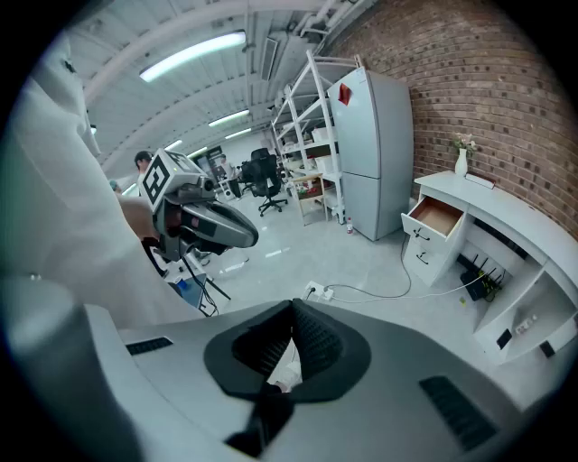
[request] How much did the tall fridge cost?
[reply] Can't tell from the photo
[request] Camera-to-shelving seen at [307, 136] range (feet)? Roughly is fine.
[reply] 8 feet.
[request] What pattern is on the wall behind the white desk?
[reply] Brickwork with pale mortar lines
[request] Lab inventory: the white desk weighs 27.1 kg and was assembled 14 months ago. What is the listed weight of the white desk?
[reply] 27.1 kg
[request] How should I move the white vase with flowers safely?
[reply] Hold it upright with both hands
